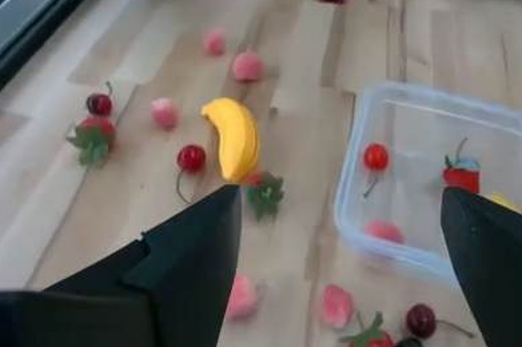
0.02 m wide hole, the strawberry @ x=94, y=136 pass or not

No

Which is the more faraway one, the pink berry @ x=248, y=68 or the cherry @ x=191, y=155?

The pink berry

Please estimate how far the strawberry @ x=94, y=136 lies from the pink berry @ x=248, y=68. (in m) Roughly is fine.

0.17 m

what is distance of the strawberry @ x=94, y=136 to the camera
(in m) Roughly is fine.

0.38 m

